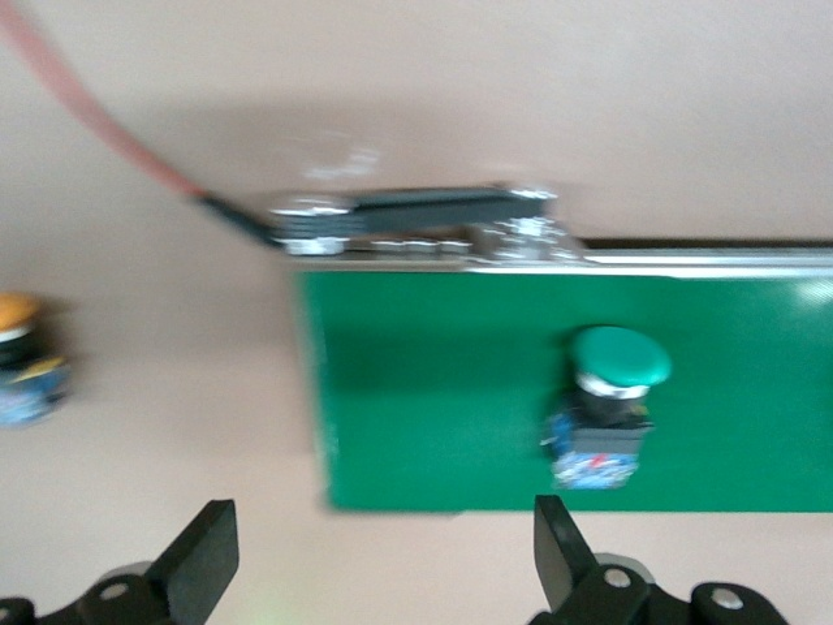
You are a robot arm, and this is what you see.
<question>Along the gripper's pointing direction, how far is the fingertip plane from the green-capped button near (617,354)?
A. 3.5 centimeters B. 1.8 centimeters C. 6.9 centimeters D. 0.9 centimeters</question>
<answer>C.</answer>
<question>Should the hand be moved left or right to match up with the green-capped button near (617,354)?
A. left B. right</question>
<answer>B.</answer>
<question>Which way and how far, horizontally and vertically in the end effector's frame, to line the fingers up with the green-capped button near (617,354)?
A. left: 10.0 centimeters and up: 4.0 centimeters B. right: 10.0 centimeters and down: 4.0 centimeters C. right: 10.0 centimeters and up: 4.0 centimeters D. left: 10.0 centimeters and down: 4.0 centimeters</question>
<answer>C.</answer>
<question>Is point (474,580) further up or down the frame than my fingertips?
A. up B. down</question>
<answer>B.</answer>
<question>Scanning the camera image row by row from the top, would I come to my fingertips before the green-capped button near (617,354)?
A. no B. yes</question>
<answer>A.</answer>
